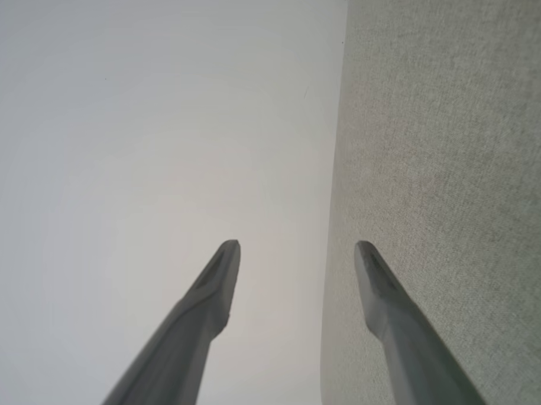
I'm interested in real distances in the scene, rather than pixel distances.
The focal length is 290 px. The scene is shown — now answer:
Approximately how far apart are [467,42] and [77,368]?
0.926 m

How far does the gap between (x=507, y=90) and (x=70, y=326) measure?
2.790 ft

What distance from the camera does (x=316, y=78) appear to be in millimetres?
502

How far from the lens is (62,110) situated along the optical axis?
1.649ft

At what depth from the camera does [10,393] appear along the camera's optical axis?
72.7 centimetres

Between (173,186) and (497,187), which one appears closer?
(497,187)

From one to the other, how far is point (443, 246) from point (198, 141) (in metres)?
0.478

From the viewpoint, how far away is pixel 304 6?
45.3 cm

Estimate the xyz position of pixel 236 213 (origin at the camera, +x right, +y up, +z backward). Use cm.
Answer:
(-6.9, -2.3, -61.6)

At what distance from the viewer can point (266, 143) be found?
552 mm

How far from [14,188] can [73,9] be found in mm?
332

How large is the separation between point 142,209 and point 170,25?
13.27 inches

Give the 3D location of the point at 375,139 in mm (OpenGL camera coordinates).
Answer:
(82, 50, -223)

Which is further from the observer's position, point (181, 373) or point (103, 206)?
point (103, 206)

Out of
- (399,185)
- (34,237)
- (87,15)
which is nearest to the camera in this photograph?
(399,185)

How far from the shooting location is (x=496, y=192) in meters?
0.115

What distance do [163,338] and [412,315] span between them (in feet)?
0.199

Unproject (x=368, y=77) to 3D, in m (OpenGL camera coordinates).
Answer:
(0.081, 0.104, -0.233)

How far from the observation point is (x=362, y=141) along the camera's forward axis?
0.818 feet

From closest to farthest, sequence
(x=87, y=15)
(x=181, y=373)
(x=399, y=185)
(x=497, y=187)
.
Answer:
(x=181, y=373), (x=497, y=187), (x=399, y=185), (x=87, y=15)

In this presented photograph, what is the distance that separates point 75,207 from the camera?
22.77 inches

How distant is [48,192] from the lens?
0.561m

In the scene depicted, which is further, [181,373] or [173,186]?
[173,186]
